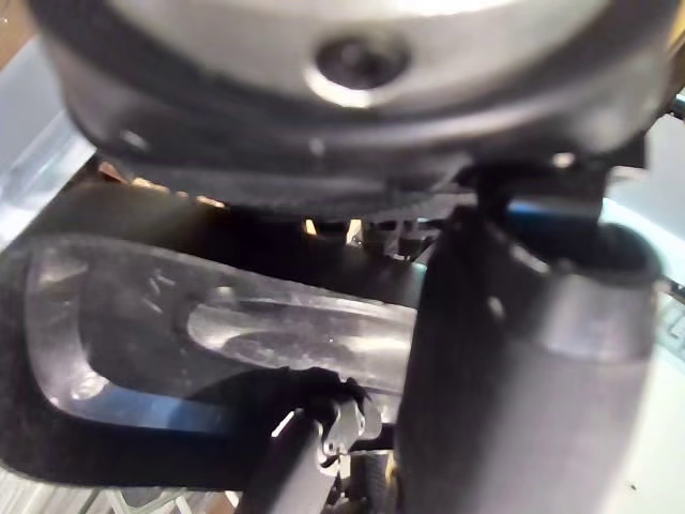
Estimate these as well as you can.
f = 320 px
<question>I want to know how far point <549, 347> is from the camera. (Unit: cm) Number only.</question>
<answer>4.2</answer>
<question>Which is at less depth: point <428, 444> or point <21, 283>?</question>
<answer>point <428, 444></answer>
<question>What distance is point <263, 157> from the camera at? (Unit: cm) Number only.</question>
<answer>5.2</answer>
